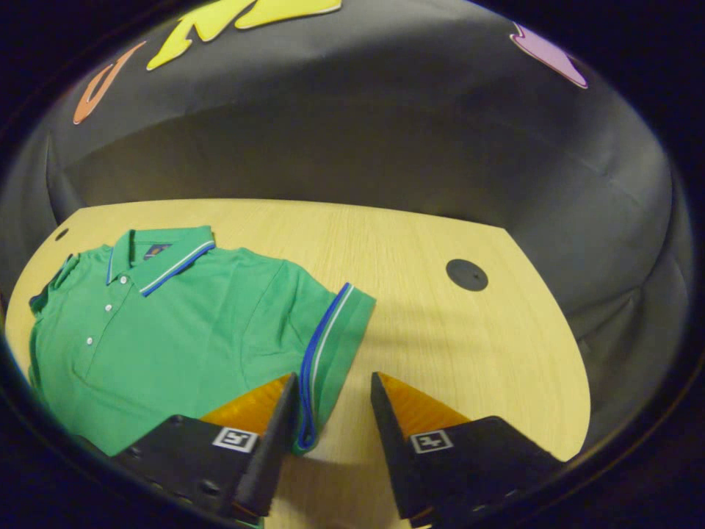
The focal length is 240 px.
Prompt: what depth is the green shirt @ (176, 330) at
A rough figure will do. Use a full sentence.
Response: From the viewpoint of this photo, the green shirt @ (176, 330) is 15 cm away.

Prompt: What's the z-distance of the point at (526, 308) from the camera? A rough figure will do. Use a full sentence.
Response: The point at (526, 308) sits 21 cm from the camera.

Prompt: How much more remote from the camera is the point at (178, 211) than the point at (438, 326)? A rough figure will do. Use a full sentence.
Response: Seen from the camera, the point at (178, 211) lies further off than the point at (438, 326) by about 11 cm.

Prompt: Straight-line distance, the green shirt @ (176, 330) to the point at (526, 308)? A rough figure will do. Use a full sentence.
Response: Between the green shirt @ (176, 330) and the point at (526, 308), the distance is 35 cm.

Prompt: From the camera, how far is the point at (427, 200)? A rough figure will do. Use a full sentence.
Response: In camera coordinates, the point at (427, 200) has a depth of 33 cm.

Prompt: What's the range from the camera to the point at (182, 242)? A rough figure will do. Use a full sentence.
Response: The camera sees the point at (182, 242) at a depth of 23 cm.

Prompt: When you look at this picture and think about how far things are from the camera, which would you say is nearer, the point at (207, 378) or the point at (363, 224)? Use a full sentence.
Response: The point at (207, 378) and the point at (363, 224) differ in depth, and the closer of them is the point at (207, 378).

